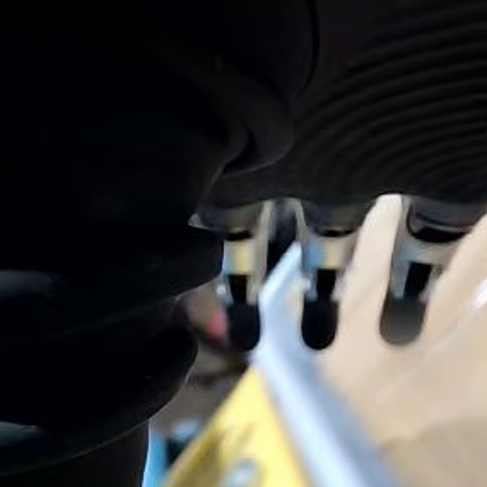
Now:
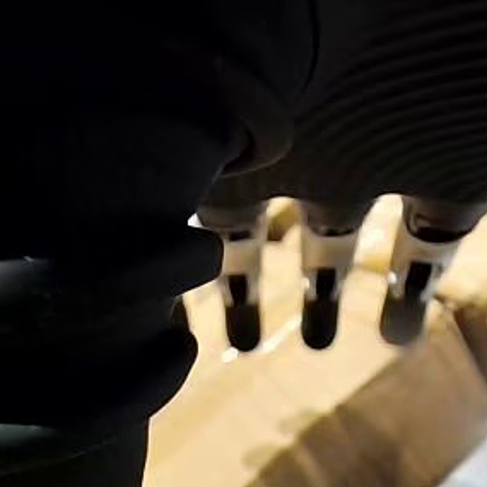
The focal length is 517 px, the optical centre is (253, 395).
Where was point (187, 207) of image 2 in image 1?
on the gripper
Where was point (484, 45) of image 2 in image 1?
on the gripper
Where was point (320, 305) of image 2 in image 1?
on the gripper
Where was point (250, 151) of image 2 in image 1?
on the gripper
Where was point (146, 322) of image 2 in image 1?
on the gripper
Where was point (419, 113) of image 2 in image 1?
on the gripper
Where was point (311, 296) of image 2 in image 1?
on the gripper
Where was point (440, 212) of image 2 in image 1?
on the gripper
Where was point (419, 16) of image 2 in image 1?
on the gripper
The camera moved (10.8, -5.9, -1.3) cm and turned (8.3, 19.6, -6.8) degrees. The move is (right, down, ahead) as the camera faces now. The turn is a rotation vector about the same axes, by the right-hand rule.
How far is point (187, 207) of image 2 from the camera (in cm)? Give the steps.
Match in image 1: it moves with the camera, so can't triangulate
Depth: about 6.1 cm
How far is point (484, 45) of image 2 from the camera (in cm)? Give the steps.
Match in image 1: it moves with the camera, so can't triangulate
Depth: about 6.3 cm
